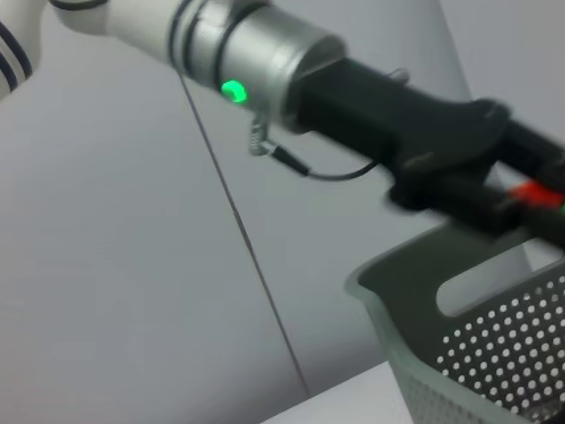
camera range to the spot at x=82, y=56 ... 773 millimeters
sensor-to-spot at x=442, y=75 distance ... 866 millimeters
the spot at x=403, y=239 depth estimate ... 892 millimeters
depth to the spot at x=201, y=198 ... 828 millimeters
